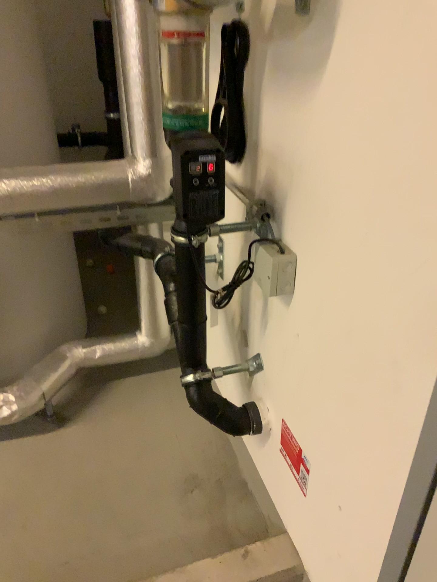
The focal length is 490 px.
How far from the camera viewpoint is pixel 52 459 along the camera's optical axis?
147 centimetres

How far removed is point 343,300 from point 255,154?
0.40 meters

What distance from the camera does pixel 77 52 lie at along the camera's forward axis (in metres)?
2.27

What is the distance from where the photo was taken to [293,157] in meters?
0.80

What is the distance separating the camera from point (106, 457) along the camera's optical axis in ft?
4.83

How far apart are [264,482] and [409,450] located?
71 cm

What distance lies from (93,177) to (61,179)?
78mm

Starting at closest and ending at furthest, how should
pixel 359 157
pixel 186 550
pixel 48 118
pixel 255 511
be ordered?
pixel 359 157 < pixel 186 550 < pixel 255 511 < pixel 48 118

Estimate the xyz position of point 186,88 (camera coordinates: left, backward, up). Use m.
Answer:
(0.05, -0.82, 0.33)

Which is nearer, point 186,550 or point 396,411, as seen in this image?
point 396,411

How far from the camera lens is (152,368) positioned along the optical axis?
183 centimetres

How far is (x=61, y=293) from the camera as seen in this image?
171 cm

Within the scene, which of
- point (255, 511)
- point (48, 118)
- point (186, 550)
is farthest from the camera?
point (48, 118)

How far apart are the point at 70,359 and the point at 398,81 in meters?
1.34

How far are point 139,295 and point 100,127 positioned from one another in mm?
1096

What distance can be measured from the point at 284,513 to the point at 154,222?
828 mm

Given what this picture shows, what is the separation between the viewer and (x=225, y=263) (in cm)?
110

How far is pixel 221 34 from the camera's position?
1.01 m

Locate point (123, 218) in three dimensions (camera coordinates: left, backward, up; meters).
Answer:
(0.27, -1.36, 0.19)

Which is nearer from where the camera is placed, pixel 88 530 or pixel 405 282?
pixel 405 282

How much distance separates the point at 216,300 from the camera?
988mm

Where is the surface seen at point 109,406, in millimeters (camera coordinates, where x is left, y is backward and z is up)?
(370, -1661, -419)

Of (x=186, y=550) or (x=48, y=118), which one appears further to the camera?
(x=48, y=118)
